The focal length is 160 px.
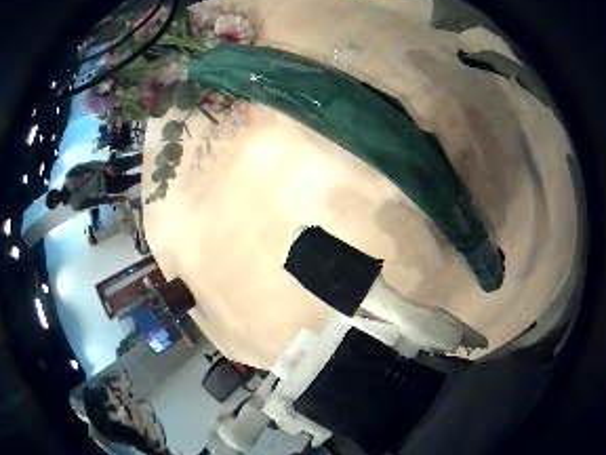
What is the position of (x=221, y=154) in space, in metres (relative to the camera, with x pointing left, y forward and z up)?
(0.094, 0.163, 0.086)

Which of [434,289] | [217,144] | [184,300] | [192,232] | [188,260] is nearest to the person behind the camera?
[434,289]

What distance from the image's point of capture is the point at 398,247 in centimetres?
11.2

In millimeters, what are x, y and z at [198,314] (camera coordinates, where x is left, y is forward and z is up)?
(390, 472, -327)

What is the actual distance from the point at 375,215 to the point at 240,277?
0.665ft

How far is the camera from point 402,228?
106 millimetres

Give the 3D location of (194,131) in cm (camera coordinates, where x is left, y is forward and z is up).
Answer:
(15.0, 17.3, 13.7)

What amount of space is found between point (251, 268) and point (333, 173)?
0.521ft

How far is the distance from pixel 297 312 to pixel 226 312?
22.8 cm

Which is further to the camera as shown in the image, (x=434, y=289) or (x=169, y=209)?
(x=169, y=209)

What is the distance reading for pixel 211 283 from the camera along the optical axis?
291 mm

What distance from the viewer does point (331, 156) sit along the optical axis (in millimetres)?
114

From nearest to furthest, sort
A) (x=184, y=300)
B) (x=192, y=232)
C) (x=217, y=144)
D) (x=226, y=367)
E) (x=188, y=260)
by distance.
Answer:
(x=217, y=144) < (x=192, y=232) < (x=188, y=260) < (x=184, y=300) < (x=226, y=367)

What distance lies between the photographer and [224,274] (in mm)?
249

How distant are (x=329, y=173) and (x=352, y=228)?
0.047 meters

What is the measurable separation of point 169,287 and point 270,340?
378 mm

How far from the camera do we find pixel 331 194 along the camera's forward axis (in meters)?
0.124

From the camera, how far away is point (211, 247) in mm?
239

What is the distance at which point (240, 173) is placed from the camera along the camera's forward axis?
0.159m

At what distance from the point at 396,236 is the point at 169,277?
790mm

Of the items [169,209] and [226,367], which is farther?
[226,367]

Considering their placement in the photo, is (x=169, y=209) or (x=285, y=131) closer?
(x=285, y=131)

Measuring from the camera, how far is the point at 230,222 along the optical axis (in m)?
0.192
